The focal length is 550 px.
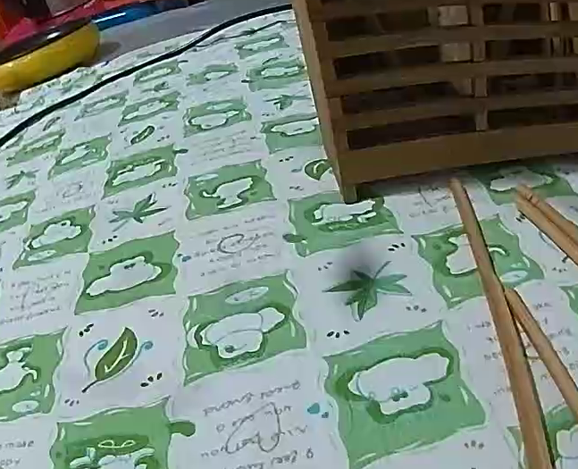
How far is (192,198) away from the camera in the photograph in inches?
10.75

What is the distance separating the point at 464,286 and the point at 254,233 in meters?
0.09

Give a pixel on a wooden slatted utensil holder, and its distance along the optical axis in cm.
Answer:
[465,18], 21.1 cm

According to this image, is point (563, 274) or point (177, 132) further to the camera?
point (177, 132)

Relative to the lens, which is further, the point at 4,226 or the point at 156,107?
the point at 156,107

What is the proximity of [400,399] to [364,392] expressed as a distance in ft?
0.04

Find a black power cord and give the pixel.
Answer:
(73, 98)

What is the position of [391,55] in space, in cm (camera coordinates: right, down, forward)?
(4.4, -7.6, 22.1)

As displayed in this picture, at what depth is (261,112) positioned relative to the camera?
34.8 cm

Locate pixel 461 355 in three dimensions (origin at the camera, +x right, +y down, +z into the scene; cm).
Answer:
(5.7, 3.7, 17.1)

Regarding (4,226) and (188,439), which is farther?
(4,226)

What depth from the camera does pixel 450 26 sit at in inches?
8.37

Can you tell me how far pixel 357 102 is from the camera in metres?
0.23

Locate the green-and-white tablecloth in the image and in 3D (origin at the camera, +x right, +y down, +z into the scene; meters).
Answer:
[130, 366], at (-0.056, 0.047, 0.187)

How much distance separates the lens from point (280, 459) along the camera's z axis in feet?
0.49

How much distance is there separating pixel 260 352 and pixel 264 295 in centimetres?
2.9

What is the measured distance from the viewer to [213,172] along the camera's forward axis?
0.29 metres

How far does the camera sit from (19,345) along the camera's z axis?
0.20m

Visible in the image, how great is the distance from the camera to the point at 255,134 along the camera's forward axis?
32.3 cm

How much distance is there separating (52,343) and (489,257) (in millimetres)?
176
